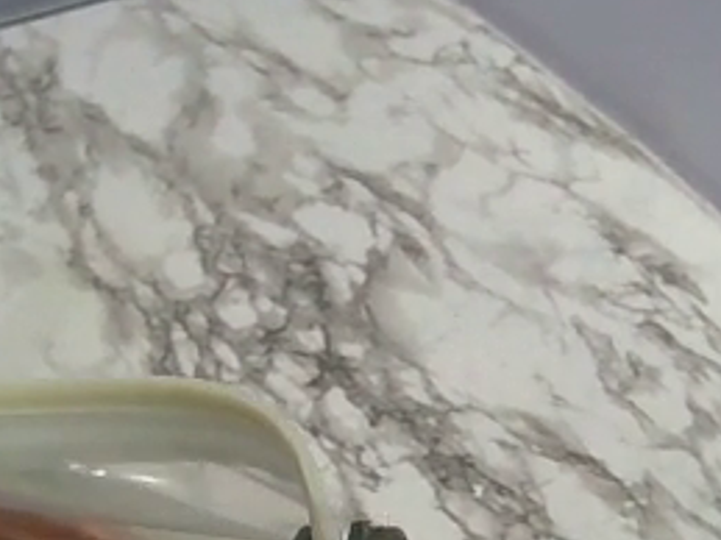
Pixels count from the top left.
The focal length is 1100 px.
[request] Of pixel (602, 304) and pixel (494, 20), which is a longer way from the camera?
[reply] Of the pair pixel (602, 304) and pixel (494, 20), the one farther out is pixel (494, 20).
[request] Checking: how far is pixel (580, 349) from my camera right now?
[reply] Seen from the camera, pixel (580, 349) lies at a depth of 66.7 cm.
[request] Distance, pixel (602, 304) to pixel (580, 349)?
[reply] The distance separating pixel (602, 304) and pixel (580, 349) is roughly 4.4 cm.
